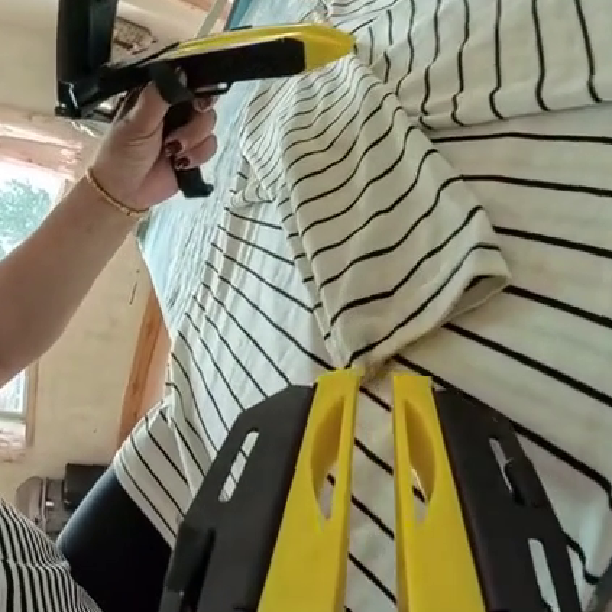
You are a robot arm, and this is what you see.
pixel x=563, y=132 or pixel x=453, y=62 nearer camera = pixel x=563, y=132
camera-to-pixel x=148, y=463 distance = 44.0 cm
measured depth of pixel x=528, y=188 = 17.0 cm
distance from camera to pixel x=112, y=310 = 370.3 cm
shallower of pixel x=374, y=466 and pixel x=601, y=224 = pixel x=601, y=224
